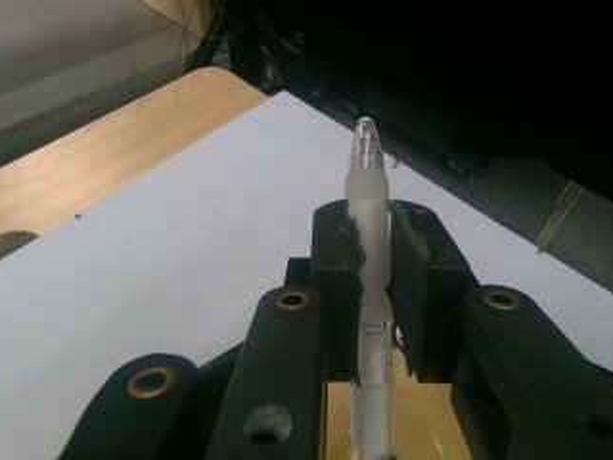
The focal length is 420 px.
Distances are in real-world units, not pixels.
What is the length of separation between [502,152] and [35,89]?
1.605 meters

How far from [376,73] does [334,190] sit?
0.994m

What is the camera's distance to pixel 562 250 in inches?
46.11

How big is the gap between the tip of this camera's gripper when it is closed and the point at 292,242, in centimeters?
17.0

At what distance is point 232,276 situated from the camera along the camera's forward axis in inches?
10.31

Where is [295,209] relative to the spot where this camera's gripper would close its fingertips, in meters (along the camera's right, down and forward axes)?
(-0.023, -0.016, 0.185)

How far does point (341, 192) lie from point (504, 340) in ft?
0.818

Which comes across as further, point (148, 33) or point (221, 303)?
point (148, 33)

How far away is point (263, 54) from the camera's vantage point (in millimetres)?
1511

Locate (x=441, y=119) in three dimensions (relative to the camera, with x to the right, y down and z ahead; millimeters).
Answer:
(383, -312, 1158)

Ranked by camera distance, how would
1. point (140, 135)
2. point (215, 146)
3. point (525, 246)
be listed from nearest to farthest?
point (525, 246) → point (215, 146) → point (140, 135)

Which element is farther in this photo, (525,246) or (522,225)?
(522,225)

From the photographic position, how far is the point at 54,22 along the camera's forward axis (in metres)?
1.833

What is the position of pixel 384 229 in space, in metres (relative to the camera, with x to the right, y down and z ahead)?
(0.019, 0.000, 0.100)

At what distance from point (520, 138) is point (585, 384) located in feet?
3.554

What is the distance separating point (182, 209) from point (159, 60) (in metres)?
1.647

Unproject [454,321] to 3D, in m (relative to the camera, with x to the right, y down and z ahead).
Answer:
(0.029, 0.017, 0.078)

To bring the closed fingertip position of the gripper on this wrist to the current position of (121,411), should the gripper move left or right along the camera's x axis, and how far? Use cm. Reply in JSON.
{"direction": "left", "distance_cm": 4.0}

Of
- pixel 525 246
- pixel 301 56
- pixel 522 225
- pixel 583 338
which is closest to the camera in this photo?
pixel 583 338

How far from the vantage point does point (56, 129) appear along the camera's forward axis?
1.431 metres

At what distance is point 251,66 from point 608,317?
58.29 inches

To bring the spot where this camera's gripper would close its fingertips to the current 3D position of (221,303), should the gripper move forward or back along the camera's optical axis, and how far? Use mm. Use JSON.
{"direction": "forward", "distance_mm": 140}

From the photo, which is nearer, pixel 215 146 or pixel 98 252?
pixel 98 252

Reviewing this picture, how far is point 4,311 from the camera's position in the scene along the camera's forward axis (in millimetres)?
245

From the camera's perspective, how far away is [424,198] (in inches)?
12.09

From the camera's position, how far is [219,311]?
248 millimetres

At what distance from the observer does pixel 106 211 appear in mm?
289
